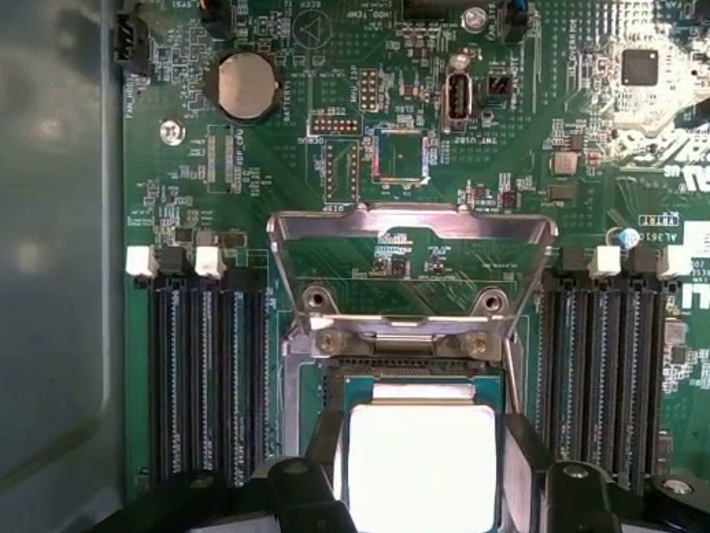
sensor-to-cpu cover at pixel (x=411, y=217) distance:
110 millimeters
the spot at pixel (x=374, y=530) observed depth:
135 millimeters
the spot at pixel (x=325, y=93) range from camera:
169 millimeters
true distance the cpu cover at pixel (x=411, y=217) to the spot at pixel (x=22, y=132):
97 millimeters
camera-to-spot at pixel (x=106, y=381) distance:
170 millimeters
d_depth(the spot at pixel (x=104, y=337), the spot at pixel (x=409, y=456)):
33 millimeters
